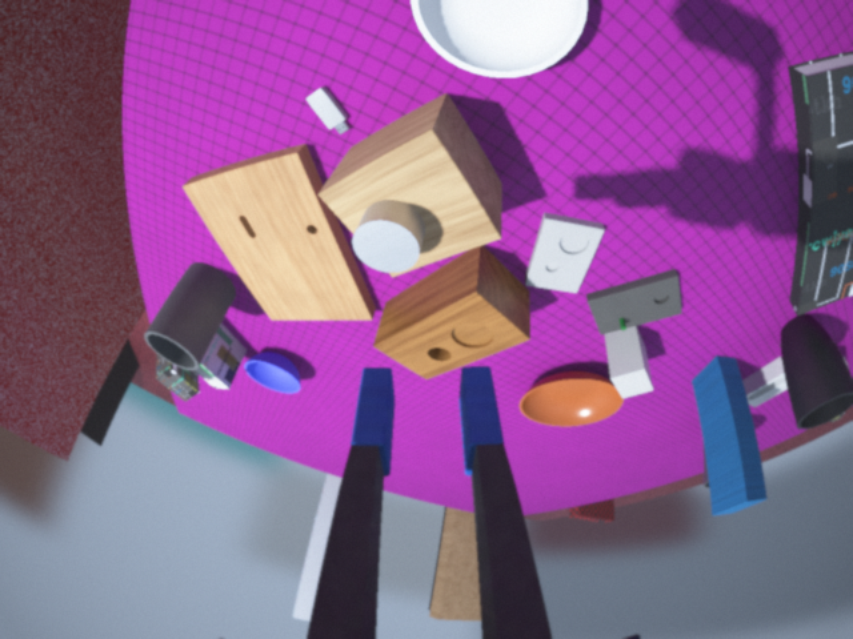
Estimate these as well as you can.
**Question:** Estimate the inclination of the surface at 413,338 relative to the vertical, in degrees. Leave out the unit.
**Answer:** 90

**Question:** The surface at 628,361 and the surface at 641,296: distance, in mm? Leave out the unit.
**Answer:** 61

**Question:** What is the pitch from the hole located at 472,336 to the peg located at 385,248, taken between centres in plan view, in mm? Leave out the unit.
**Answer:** 117

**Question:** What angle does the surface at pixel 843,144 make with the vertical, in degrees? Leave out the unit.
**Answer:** 90

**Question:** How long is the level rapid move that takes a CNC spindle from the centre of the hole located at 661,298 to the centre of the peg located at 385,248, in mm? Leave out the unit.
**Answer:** 225

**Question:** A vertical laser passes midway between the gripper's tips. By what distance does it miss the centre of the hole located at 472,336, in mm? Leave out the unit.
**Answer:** 124

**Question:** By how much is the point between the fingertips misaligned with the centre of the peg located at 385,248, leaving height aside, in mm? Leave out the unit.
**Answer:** 40

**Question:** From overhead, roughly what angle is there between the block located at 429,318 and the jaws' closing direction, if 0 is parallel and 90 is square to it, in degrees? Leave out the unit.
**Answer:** 46

